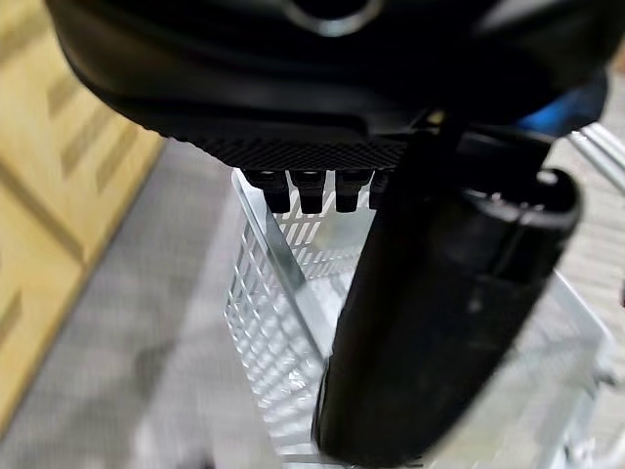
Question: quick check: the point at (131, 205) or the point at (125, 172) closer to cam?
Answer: The point at (125, 172).

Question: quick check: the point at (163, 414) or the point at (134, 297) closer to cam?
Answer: The point at (163, 414).

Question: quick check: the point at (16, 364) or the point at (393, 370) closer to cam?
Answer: The point at (393, 370).

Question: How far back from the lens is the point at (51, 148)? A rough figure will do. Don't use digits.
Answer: Forty centimetres.

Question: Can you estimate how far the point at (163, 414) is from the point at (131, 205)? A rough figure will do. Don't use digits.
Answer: Forty-seven centimetres.

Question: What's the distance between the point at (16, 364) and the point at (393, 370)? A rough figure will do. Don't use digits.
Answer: Fifty-nine centimetres.

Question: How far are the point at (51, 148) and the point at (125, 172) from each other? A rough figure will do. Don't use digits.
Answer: Twenty centimetres.

